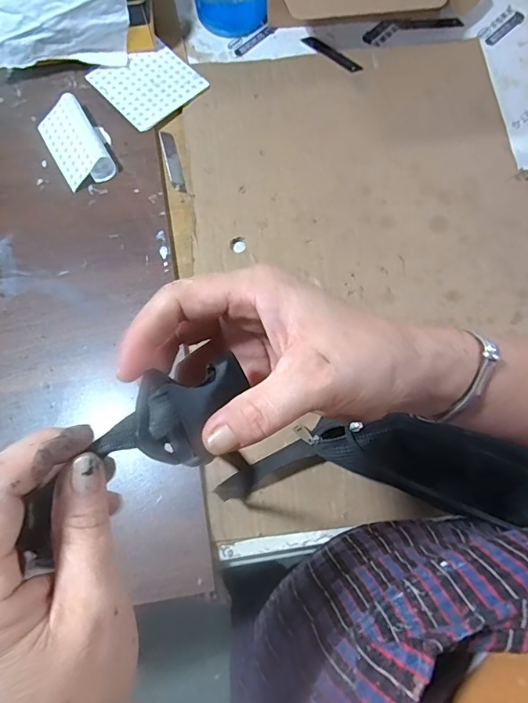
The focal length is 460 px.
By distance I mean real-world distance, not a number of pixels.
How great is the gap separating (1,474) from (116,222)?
47.5 centimetres

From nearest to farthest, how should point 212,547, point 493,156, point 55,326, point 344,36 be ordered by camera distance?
point 212,547 → point 55,326 → point 493,156 → point 344,36

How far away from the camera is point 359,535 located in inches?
15.91

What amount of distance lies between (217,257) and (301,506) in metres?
0.31

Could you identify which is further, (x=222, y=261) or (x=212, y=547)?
(x=222, y=261)

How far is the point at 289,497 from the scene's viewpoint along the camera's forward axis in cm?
49.0

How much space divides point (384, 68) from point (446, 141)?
15.0 cm

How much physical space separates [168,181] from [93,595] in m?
0.54

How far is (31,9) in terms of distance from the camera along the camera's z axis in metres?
0.56

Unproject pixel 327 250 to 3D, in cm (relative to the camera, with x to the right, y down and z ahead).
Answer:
(8.0, -12.7, 57.1)

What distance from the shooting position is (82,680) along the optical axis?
15.7cm

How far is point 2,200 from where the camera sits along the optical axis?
58.4 centimetres

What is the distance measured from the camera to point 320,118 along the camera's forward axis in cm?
63.3

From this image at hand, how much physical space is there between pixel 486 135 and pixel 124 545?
690 millimetres

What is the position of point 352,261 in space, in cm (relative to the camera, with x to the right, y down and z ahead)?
(11.0, -11.3, 56.8)

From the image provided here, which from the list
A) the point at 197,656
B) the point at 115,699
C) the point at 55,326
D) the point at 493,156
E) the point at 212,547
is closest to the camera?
the point at 115,699

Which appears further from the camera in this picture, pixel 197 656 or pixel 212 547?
pixel 197 656

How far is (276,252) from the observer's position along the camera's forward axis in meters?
0.57

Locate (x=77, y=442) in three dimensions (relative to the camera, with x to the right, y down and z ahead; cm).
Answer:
(-7.3, 3.6, 17.7)

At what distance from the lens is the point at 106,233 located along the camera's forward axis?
1.869 ft

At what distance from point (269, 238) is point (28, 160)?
13.25 inches

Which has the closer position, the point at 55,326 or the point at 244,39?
the point at 55,326

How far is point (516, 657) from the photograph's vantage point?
0.18 m
